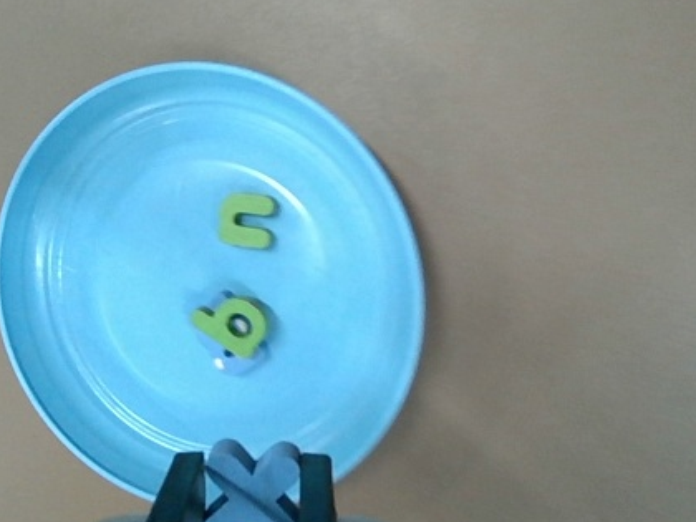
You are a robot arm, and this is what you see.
<question>How far away does the point at (400, 262) sit from the point where this was shot?</question>
<answer>around 26.7 centimeters</answer>
<question>If I'm looking through this camera, how far away is the point at (494, 19)?</question>
<answer>around 26.3 centimeters</answer>
<question>Could you tell me how far apart the point at (494, 19) and the point at (400, 262) really are?</question>
<answer>around 10.4 centimeters</answer>
